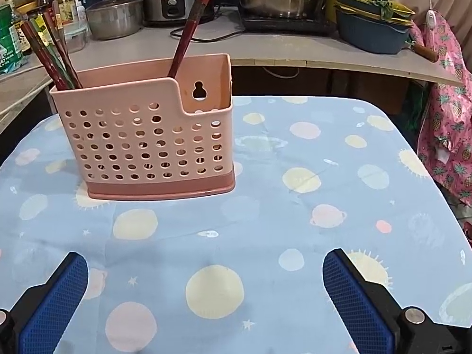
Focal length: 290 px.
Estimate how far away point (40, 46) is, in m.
0.256
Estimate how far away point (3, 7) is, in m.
0.591
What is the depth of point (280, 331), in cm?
21.6
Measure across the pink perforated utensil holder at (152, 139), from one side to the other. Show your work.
True size ≈ 16.0 cm
Edges: (138, 61), (151, 199)
Size in the image = √((151 - 138)² + (199 - 61)²) = 139 px
